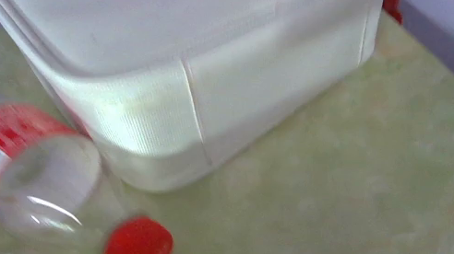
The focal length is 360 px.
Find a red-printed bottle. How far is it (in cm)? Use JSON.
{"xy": [41, 182], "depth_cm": 18.2}
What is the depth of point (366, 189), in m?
0.23
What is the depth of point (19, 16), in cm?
21.2
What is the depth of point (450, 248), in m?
0.20
